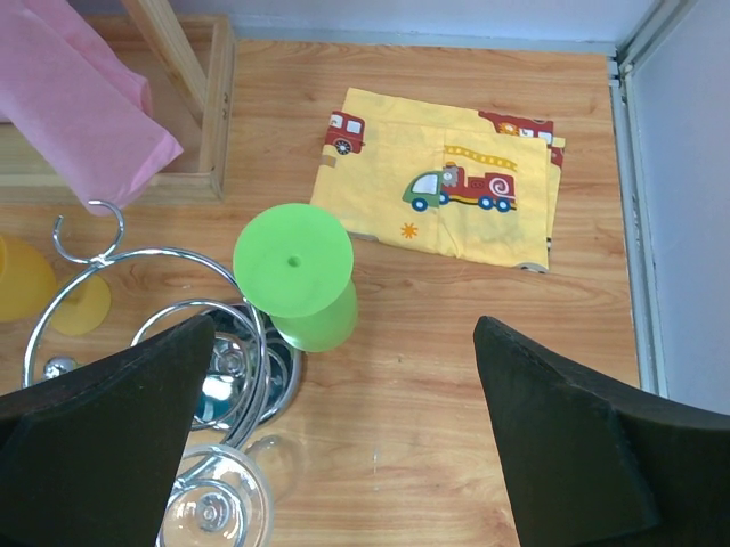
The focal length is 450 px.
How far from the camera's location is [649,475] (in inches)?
2.40

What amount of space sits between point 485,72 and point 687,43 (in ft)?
0.765

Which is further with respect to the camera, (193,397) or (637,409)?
(193,397)

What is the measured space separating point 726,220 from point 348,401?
1.455 feet

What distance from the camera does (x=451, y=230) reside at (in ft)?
1.718

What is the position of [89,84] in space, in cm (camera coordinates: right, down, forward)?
(-18.3, -12.5, 29.6)

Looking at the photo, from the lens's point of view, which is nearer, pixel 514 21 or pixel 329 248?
pixel 329 248

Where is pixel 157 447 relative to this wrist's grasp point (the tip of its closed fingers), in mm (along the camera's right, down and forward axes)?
(-45, 25, -39)

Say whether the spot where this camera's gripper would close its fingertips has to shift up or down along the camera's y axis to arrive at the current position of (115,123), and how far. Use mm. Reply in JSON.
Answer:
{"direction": "up", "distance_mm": 131}

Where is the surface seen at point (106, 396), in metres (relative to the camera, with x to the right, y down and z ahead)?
(-0.051, 0.025, 0.088)

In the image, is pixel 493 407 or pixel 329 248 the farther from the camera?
pixel 329 248

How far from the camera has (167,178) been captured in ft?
1.639

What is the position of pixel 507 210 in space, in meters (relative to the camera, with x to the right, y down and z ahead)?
(0.176, -0.073, 0.537)

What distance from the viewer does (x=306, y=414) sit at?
0.487 metres

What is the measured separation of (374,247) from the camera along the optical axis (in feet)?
1.754

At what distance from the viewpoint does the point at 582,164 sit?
1.843 ft

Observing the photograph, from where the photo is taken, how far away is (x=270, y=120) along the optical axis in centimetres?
57.9

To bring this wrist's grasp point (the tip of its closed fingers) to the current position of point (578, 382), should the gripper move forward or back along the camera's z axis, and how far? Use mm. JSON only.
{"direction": "back", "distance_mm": 59}

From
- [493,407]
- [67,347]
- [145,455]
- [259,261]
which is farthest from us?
[67,347]

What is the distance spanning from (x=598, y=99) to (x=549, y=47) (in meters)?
0.104

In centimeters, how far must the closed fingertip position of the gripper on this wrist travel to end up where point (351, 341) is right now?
36.3

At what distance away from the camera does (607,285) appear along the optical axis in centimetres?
52.2

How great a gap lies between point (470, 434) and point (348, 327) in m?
0.198

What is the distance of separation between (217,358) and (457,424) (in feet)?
0.889

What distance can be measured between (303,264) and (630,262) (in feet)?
1.478

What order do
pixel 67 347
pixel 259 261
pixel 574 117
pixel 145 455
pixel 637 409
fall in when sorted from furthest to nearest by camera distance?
pixel 574 117 → pixel 67 347 → pixel 259 261 → pixel 145 455 → pixel 637 409

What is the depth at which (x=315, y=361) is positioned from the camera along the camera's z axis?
50.1 cm
